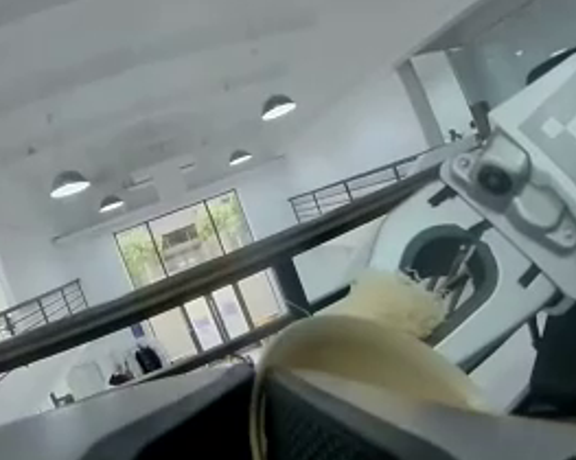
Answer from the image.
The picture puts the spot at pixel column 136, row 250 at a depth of 22.6 feet.
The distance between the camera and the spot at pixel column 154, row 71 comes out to 14.2 feet.
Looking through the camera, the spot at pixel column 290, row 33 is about 16.2 feet away.
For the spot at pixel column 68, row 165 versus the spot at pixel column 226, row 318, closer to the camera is the spot at pixel column 68, row 165.
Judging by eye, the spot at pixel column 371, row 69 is 16.2 feet from the camera.
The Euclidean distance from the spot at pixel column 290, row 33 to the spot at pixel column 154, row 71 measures 7.5 feet.
